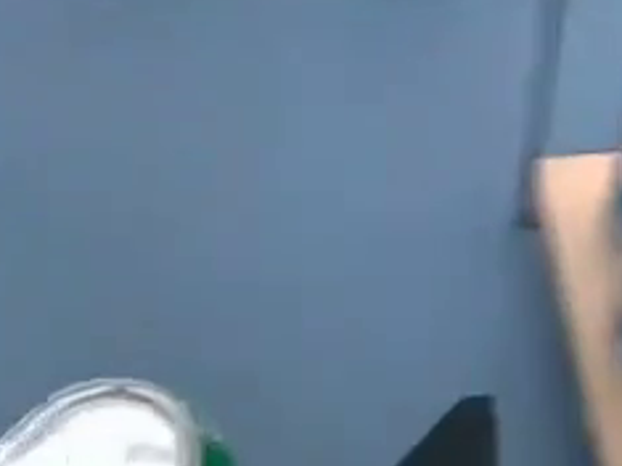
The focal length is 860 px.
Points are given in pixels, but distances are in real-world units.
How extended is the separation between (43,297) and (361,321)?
0.483 feet

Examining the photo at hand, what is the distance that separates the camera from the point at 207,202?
0.47m

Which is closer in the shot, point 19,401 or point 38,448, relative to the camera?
point 38,448

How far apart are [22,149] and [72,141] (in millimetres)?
25

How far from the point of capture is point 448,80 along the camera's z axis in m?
0.50

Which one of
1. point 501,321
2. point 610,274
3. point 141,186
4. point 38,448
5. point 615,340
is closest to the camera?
point 38,448

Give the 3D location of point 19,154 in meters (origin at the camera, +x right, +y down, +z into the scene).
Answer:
(-0.144, -0.039, 0.494)

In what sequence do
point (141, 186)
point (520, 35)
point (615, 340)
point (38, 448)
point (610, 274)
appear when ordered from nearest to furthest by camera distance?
point (38, 448) < point (615, 340) < point (610, 274) < point (141, 186) < point (520, 35)

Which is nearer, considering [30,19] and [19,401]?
[19,401]

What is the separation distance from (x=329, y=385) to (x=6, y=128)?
23.3cm

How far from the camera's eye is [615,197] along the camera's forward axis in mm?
364

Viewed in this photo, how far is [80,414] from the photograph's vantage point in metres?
0.27

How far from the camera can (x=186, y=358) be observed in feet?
1.35

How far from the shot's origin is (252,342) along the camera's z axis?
0.41 m

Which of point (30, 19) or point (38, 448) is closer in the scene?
point (38, 448)

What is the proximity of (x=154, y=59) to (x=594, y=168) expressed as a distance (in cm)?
26.2

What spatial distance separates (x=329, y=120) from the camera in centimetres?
49.2

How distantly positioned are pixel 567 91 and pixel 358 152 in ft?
0.42

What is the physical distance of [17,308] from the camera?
43.7cm

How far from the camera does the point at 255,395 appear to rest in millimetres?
397

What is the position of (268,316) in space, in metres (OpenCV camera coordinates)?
(-0.018, 0.040, 0.421)

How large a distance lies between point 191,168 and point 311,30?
4.76 inches

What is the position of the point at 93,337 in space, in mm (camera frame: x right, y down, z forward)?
(-95, 49, 423)
